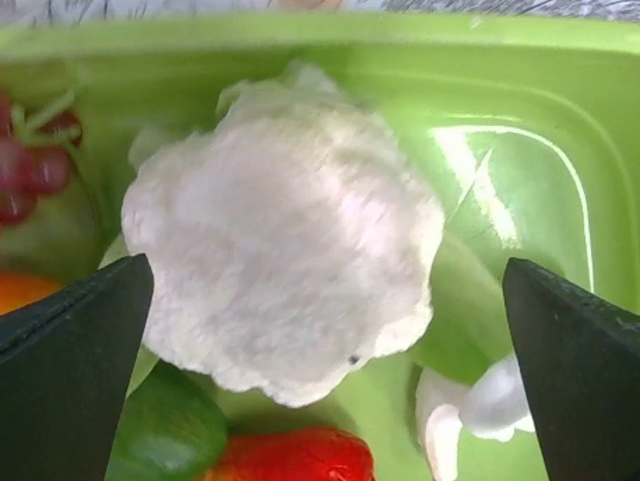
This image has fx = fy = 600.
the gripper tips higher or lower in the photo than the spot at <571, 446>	higher
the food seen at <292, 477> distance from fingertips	11.7 cm
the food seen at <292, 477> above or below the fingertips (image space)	below
